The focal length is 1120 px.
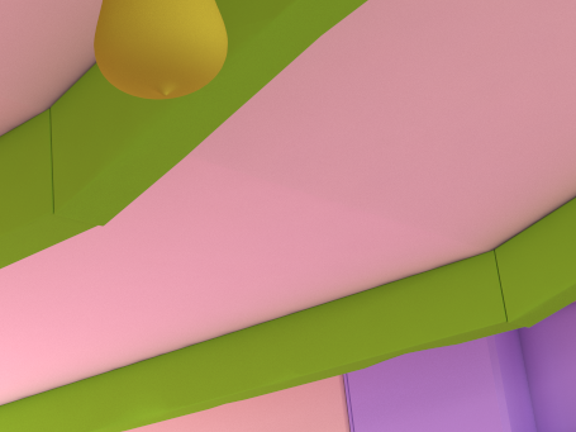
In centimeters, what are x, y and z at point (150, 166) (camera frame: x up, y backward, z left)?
(11, -250, 31)

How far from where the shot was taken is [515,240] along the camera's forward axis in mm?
4083

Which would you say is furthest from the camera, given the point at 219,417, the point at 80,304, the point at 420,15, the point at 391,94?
the point at 219,417

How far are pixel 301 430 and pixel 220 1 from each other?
3.60m

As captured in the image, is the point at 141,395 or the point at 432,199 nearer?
the point at 432,199

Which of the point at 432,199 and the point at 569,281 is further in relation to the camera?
the point at 569,281

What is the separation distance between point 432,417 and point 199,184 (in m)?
2.30

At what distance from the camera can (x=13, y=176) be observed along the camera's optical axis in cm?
268

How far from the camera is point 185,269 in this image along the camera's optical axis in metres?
3.97

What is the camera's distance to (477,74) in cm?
311

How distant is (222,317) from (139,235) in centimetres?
115

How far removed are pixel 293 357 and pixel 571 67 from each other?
1905 mm

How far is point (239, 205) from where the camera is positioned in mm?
3419

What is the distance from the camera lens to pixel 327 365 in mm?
4528

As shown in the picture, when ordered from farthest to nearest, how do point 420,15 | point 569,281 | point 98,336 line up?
point 98,336
point 569,281
point 420,15

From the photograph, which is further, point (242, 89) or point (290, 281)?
point (290, 281)

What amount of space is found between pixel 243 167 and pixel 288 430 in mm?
2763

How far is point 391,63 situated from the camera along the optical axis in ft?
9.65

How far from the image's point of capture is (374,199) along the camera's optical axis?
11.6ft

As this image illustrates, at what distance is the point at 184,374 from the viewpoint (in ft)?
16.6

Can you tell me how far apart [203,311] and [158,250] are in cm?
84

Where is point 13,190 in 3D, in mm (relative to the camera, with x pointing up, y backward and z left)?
(61, -2670, 663)

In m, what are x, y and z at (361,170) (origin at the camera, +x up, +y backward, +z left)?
(0.14, -3.36, -0.22)
